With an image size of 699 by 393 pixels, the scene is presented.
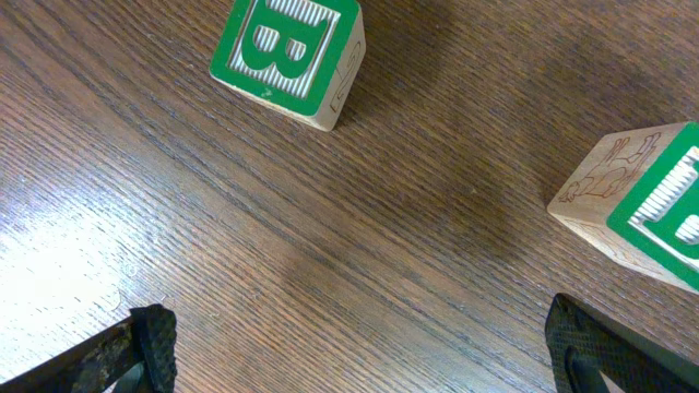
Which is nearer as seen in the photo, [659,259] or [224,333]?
[659,259]

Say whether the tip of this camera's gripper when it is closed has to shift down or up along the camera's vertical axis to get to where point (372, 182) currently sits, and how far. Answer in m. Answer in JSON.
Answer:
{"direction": "up", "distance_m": 0.038}

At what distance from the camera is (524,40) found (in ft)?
0.366

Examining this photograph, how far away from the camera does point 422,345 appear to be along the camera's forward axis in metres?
0.120

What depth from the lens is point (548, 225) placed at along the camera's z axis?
0.114 metres

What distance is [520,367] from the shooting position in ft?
0.385

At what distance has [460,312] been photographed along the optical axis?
11.8 cm

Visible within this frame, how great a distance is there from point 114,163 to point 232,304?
6.6 centimetres

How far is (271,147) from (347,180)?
0.029 metres

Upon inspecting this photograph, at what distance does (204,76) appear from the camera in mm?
122

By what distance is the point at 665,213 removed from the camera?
8.1 centimetres

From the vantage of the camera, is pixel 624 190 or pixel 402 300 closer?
pixel 624 190

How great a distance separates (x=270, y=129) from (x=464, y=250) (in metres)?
0.077

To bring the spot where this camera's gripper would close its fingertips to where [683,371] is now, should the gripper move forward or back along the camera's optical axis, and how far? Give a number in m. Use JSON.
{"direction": "back", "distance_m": 0.037}

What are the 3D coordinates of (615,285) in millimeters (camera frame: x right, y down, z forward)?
(85, 28, 113)

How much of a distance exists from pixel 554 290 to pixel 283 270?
90 millimetres

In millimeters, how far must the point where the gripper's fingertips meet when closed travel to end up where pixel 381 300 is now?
28

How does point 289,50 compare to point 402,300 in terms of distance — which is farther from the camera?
point 402,300

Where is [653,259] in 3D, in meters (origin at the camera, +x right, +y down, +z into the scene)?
(0.071, 0.015, 0.082)

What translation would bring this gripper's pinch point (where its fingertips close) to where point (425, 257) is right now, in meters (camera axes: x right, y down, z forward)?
(0.026, -0.014, 0.023)

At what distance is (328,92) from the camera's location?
3.56 inches

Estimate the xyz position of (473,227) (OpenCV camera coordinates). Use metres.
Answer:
(0.040, 0.010, 0.116)

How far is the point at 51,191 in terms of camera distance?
130 millimetres

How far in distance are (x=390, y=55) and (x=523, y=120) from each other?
0.048 meters

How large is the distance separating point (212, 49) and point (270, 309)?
0.092m
